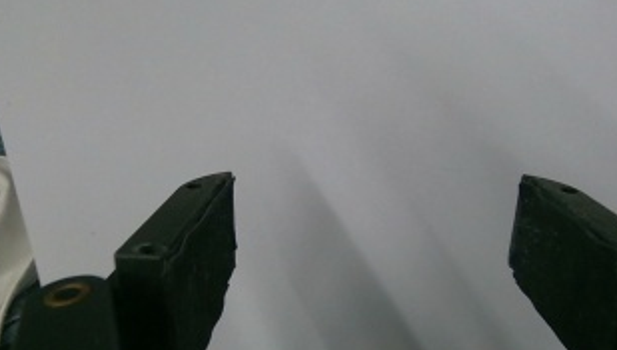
For the point at (2, 163) versus the point at (44, 175), the deeper object is the point at (2, 163).
From the camera's viewpoint, the farther of the point at (502, 135) and the point at (156, 63) is the point at (156, 63).
The point at (470, 341) lies at roughly 4.6 in from the camera.
